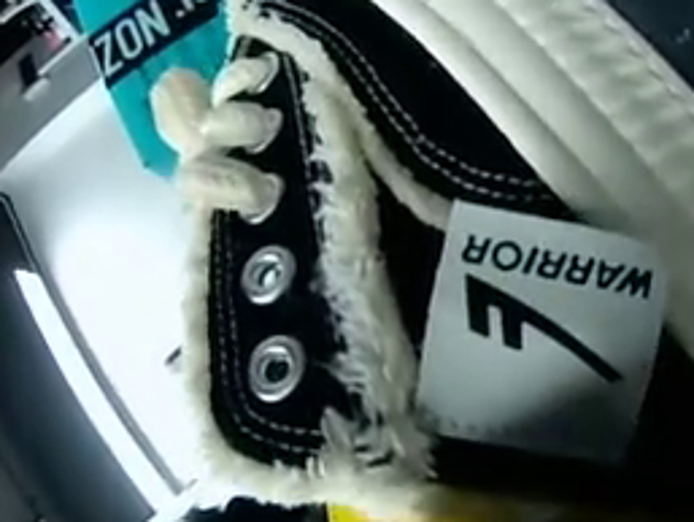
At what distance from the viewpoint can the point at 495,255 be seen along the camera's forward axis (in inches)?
3.48

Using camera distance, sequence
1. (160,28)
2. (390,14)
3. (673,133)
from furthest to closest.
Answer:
(160,28)
(390,14)
(673,133)

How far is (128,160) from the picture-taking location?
3294mm

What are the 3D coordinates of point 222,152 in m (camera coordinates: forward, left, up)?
(0.125, 0.029, 0.024)

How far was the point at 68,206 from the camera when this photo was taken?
10.670 feet

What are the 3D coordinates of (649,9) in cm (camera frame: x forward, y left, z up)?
(8.2, -5.0, 4.5)

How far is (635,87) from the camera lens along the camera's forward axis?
0.086 m

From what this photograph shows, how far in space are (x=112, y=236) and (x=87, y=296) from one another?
37.5 centimetres

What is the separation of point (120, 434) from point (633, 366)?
10.949ft

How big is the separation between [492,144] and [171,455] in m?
3.339

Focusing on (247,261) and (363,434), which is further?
(247,261)

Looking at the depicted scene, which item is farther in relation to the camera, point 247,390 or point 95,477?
point 95,477

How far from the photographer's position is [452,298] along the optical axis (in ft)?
0.297

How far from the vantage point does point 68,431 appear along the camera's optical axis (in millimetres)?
2940

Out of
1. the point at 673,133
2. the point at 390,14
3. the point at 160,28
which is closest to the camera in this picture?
the point at 673,133

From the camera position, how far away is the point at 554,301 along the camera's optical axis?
0.085 metres

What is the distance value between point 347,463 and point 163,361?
10.771 ft

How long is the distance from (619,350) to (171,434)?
332.7 centimetres

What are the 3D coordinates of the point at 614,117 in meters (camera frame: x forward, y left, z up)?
(0.086, -0.044, 0.025)

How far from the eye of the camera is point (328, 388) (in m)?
0.092

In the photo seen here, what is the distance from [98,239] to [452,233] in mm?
3508

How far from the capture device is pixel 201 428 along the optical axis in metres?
0.093

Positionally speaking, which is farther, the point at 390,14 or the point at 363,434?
the point at 390,14
